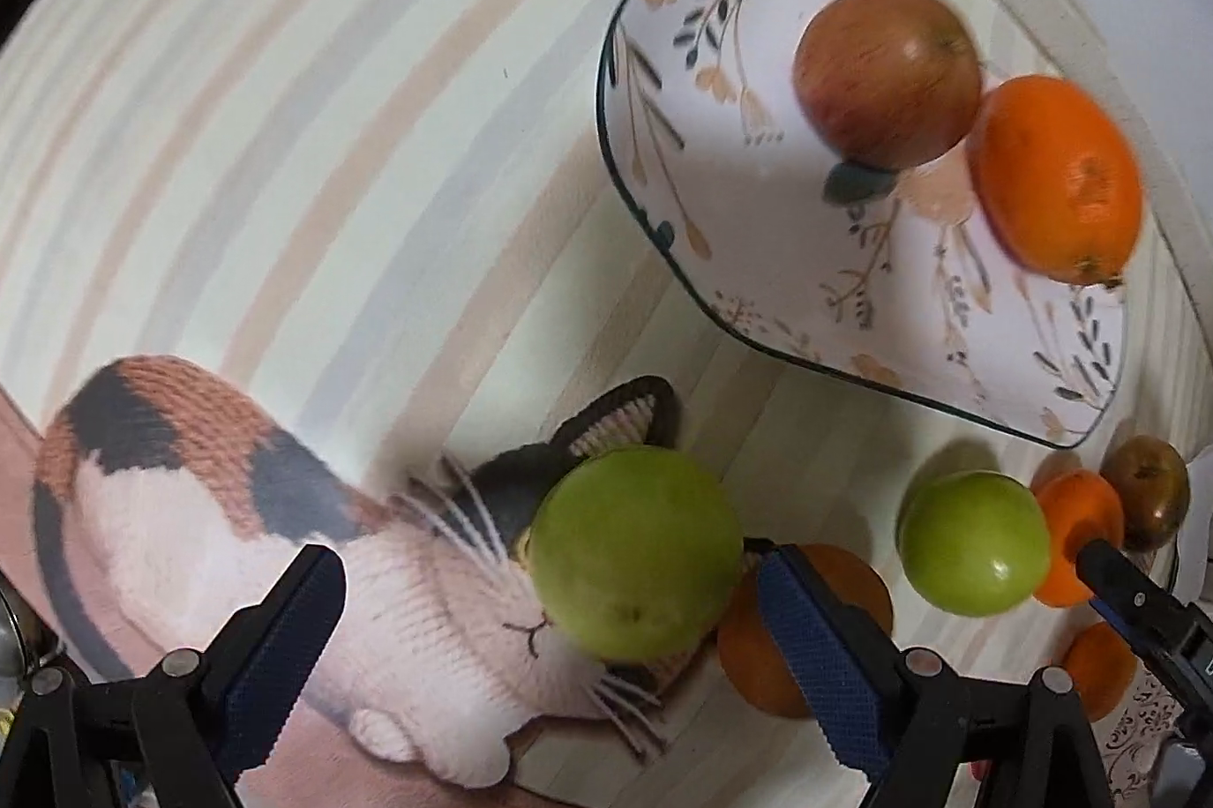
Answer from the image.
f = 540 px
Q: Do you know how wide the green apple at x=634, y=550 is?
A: 5.0 centimeters
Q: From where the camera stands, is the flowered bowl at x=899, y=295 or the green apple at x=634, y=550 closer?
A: The green apple
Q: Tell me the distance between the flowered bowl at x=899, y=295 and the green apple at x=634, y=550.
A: 13.6 centimeters
